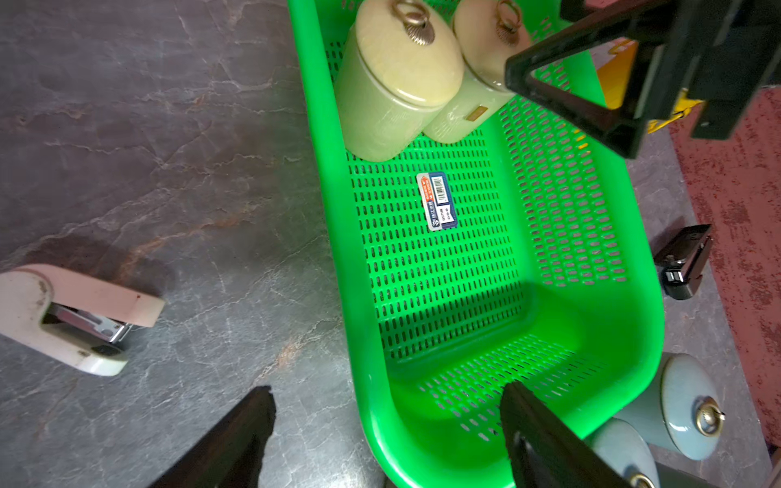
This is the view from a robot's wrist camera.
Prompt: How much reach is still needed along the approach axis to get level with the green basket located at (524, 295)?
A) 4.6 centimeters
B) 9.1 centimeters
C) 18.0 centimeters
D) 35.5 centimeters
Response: C) 18.0 centimeters

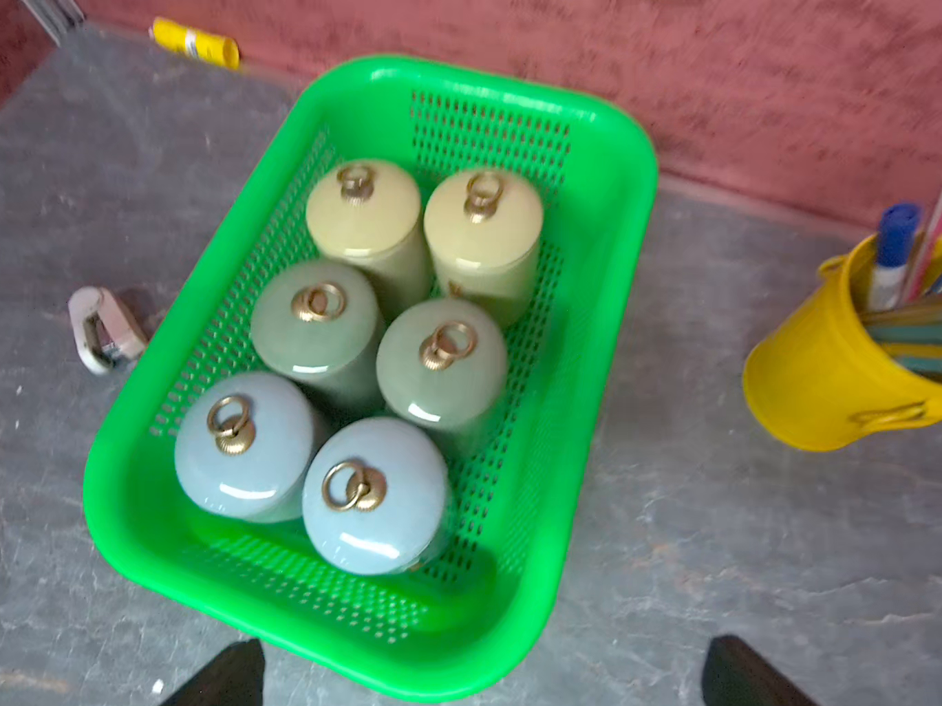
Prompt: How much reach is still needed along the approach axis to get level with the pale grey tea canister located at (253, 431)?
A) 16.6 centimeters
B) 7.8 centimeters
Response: A) 16.6 centimeters

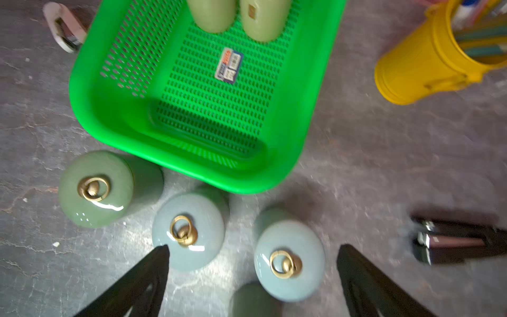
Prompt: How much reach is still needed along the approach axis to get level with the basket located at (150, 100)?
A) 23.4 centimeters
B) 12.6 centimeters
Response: A) 23.4 centimeters

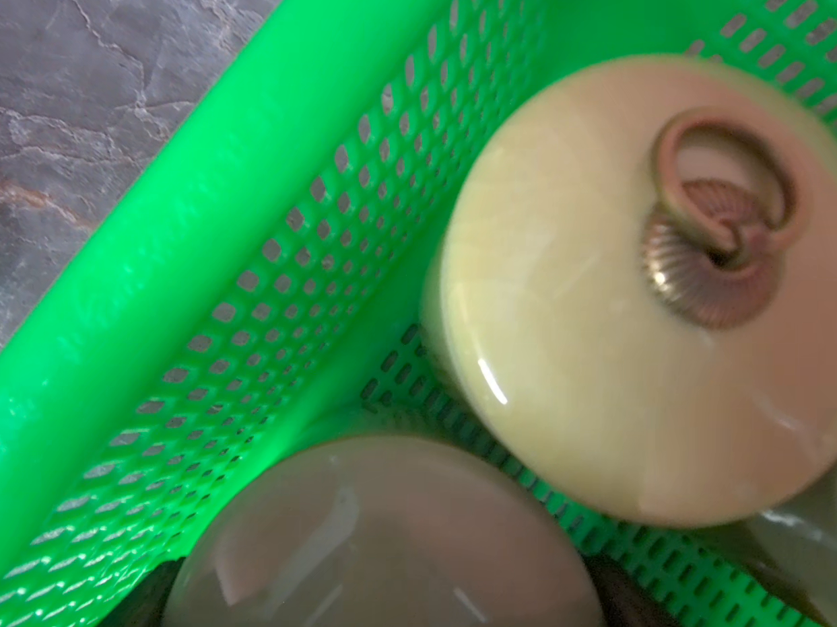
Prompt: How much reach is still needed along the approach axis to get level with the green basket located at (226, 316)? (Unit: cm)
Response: 2.5 centimeters.

